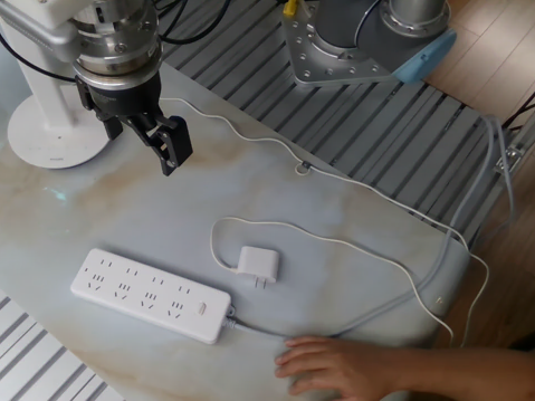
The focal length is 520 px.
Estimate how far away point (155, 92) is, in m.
0.535
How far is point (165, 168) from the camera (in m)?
0.613
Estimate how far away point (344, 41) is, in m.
0.979
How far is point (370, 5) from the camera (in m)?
0.893
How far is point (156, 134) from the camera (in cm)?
58.1
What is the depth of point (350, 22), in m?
0.920
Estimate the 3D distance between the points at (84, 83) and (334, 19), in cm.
54.3
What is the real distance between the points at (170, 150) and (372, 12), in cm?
52.2
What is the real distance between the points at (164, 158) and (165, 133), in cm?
5.4
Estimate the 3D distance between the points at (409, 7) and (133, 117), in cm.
48.9
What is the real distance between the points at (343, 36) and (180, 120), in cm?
53.6
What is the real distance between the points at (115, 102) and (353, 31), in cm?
56.3
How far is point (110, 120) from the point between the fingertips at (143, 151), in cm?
5.5
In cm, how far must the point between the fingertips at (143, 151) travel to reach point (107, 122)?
5.6
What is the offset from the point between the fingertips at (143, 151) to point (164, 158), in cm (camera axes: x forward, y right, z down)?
-6.0, 3.5, 1.3
